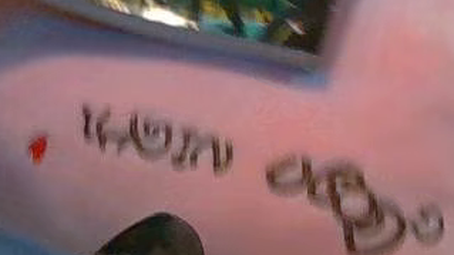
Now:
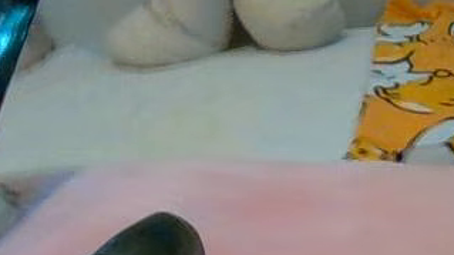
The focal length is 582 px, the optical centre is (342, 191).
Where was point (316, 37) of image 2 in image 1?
out of view
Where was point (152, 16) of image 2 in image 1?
out of view
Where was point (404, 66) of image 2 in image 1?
out of view
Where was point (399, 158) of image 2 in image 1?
out of view
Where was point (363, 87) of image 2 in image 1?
out of view
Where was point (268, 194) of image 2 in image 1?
out of view
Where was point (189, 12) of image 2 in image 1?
out of view
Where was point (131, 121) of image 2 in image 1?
out of view
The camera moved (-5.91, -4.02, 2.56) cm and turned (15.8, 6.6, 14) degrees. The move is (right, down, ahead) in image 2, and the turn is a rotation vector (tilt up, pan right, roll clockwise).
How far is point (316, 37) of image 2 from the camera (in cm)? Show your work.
In image 1: out of view, so can't triangulate
Estimated depth ≈ 108.9 cm
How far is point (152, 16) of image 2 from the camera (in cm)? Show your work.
In image 1: out of view, so can't triangulate
Estimated depth ≈ 113.7 cm
